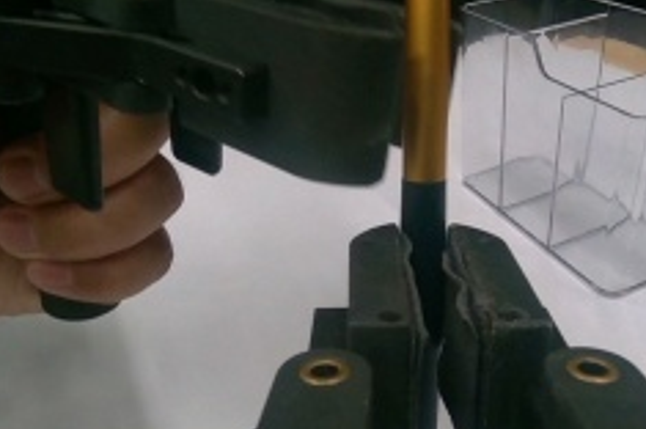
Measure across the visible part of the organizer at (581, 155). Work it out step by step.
Physical size ≈ 12.2 cm
Edges: (552, 253), (620, 4)
Apparent size = √((620 - 552)² + (253 - 4)²) = 258 px
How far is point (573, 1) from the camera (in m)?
0.30
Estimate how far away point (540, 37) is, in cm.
28.1
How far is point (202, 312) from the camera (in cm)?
27.7
